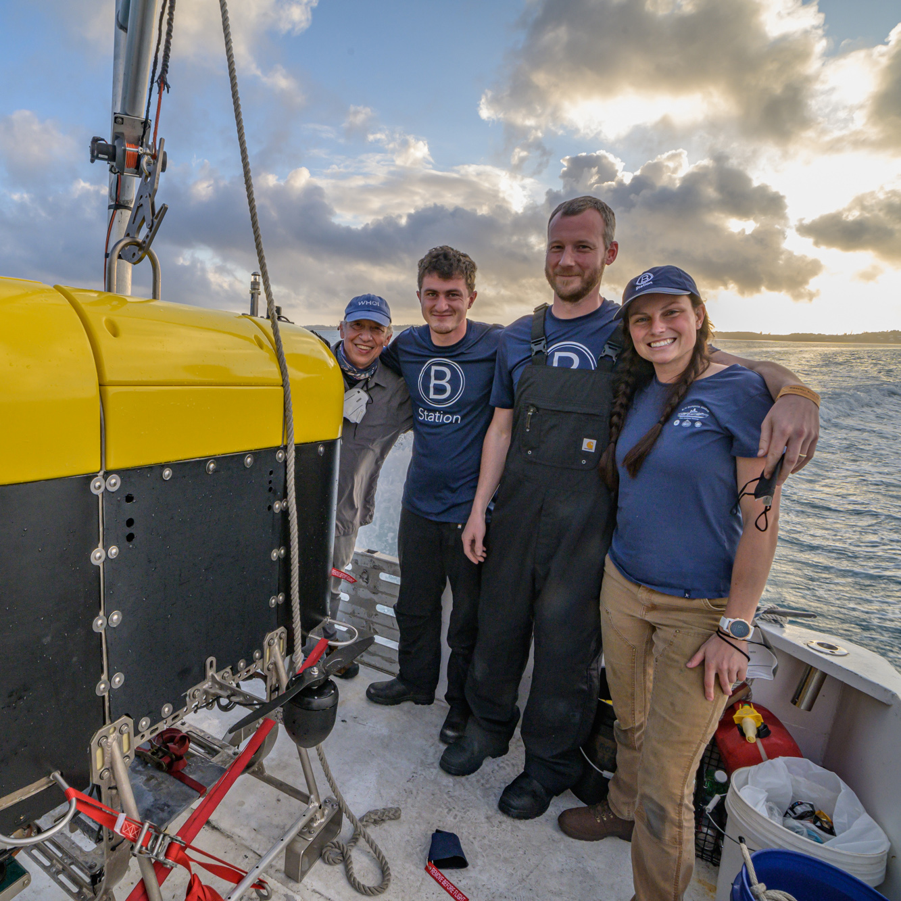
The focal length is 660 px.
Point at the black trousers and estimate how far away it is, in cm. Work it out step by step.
Location: (547, 611)
Edges: (536, 778), (544, 484)
Size in the image = √((544 - 536)² + (778 - 484)²) = 294 px
Actual size ≈ 88.8 cm
Distance from the camera = focal length × actual size / size in the image = 660 × 88.8 / 294 = 199.3 cm
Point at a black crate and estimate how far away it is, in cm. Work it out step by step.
Location: (716, 814)
Edges: (709, 862), (712, 741)
Size in the image = √((712 - 709)² + (862 - 741)²) = 121 px
Actual size ≈ 35.1 cm
Distance from the camera = focal length × actual size / size in the image = 660 × 35.1 / 121 = 191.5 cm
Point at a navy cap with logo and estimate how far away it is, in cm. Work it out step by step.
Location: (658, 284)
Edges: (622, 294), (693, 278)
Size in the image = √((693 - 622)² + (294 - 278)²) = 73 px
Actual size ≈ 17.8 cm
Distance from the camera = focal length × actual size / size in the image = 660 × 17.8 / 73 = 160.9 cm
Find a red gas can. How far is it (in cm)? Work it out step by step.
Location: (762, 743)
Edges: (716, 732), (800, 749)
Size in the image = √((800 - 716)² + (749 - 732)²) = 86 px
Actual size ≈ 24.8 cm
Distance from the camera = focal length × actual size / size in the image = 660 × 24.8 / 86 = 190.3 cm
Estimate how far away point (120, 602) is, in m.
1.11
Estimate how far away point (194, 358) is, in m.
1.18
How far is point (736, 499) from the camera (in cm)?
153.1
